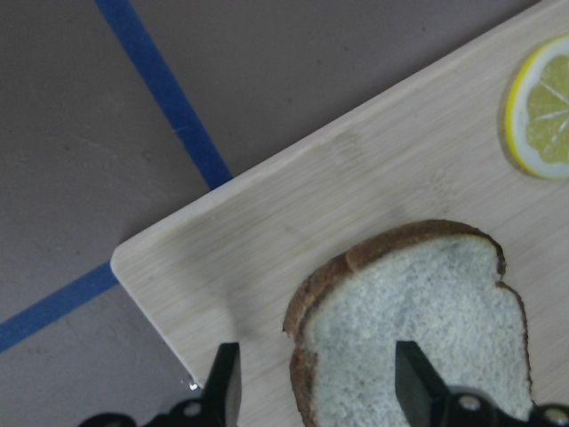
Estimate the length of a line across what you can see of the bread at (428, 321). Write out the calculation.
Physical size ≈ 10.2 cm
Opposite edges: (285, 331), (523, 316)
Size in the image = √((523 - 285)² + (331 - 316)²) = 238 px
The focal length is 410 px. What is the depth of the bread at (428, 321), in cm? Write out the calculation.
Depth = focal length × physical size / size in the image = 410 × 10.2 / 238 = 17.6 cm
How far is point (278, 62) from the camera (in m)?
0.154
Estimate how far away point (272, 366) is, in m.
0.170
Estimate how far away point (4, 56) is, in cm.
13.4
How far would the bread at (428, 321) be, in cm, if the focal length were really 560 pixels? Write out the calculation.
Depth = focal length × physical size / size in the image = 560 × 10.2 / 238 = 24.0 cm
